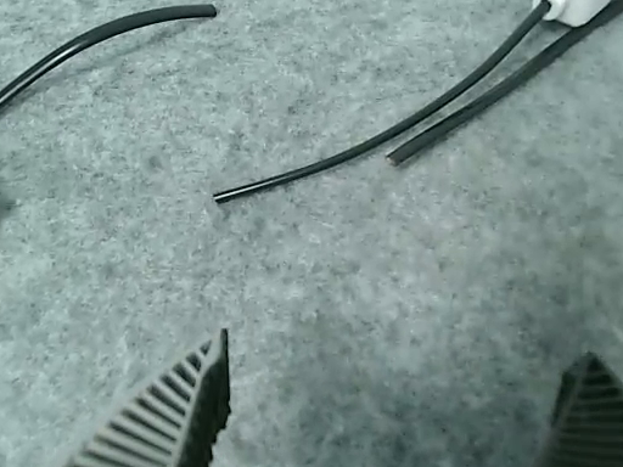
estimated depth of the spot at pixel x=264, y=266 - 18 cm
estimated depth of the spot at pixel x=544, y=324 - 16 cm
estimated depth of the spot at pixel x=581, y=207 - 18 cm
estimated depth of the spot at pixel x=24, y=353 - 17 cm
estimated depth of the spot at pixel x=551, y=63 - 20 cm
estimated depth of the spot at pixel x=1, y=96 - 21 cm
